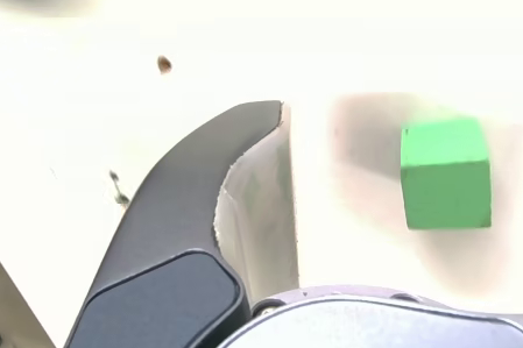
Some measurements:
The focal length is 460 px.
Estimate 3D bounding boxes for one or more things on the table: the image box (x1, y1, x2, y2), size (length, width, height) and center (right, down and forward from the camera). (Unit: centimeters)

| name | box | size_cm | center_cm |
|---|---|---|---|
| green cube | [401, 118, 492, 229] | [3.9, 3.9, 4.4] | [9.2, -0.3, 22.5] |

